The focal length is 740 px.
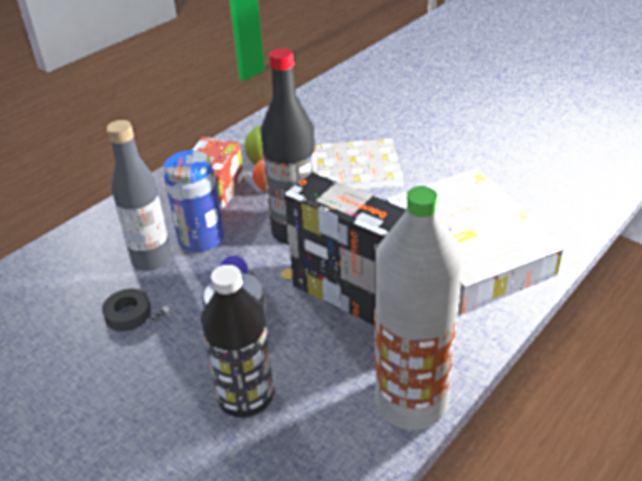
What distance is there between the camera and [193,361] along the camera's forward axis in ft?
3.16

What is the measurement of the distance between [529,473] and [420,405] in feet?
3.12

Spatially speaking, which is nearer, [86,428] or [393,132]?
[86,428]

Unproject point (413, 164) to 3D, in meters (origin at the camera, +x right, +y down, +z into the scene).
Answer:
(0.161, -0.132, 1.272)

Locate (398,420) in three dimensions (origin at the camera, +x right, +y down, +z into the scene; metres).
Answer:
(0.090, 0.207, 0.865)

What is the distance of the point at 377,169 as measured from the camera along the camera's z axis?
4.067 feet

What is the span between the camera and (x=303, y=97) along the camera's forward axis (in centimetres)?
146.2

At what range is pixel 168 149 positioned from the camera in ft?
8.88

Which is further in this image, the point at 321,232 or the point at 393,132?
the point at 393,132

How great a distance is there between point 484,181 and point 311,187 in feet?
1.05

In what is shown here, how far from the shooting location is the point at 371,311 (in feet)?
3.21

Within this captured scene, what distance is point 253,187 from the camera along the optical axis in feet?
4.07

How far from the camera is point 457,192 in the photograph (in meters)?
1.11

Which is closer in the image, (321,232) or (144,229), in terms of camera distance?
(321,232)

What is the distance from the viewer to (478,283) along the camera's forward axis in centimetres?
97.5

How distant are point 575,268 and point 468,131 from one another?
0.39 metres

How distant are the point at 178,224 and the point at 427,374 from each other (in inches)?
18.26
